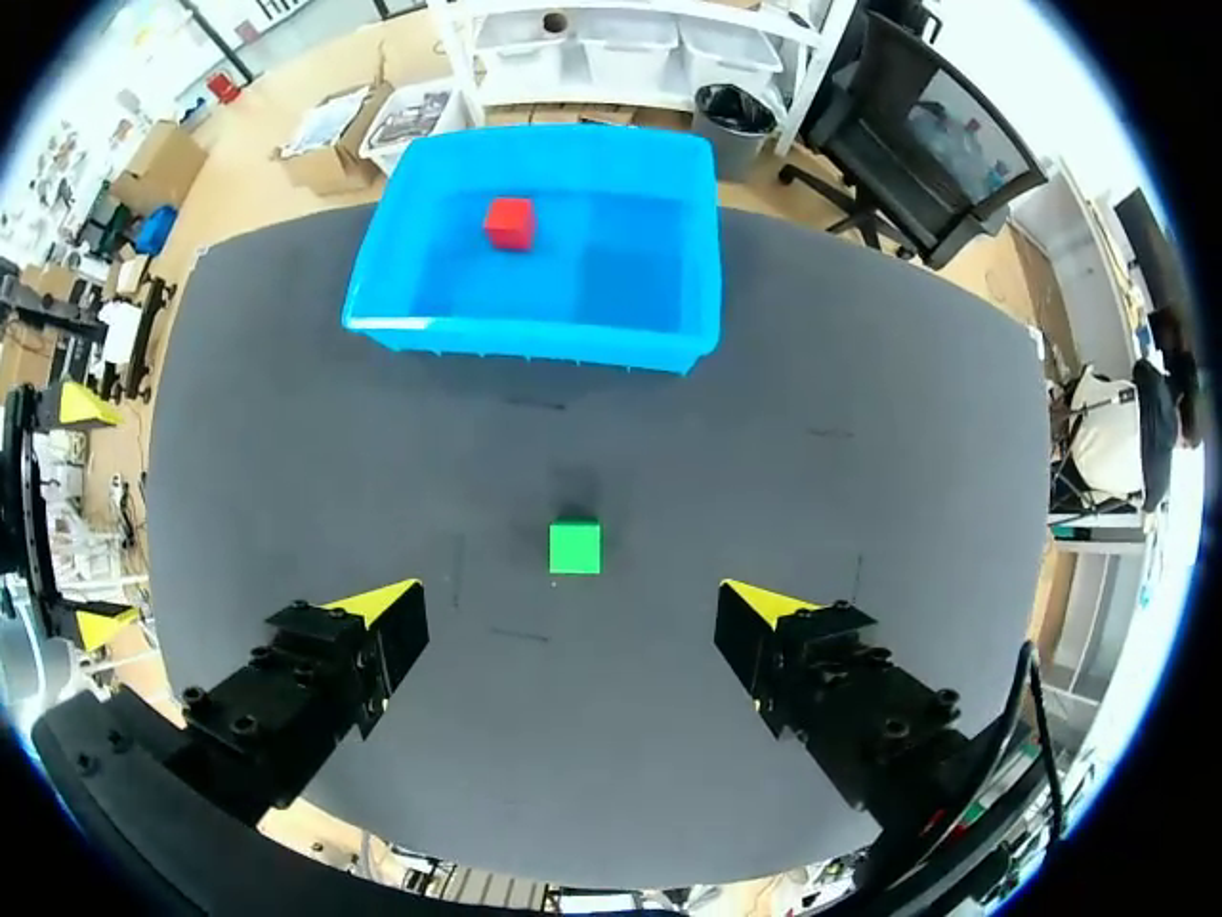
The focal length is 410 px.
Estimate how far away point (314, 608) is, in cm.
6.6
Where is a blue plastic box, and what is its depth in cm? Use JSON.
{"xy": [617, 285], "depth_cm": 27.3}
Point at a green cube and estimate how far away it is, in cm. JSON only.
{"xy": [575, 539], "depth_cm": 23.2}
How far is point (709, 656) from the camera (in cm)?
24.9
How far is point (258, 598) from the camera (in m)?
0.262
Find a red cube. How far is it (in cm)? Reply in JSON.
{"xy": [510, 214], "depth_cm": 25.0}
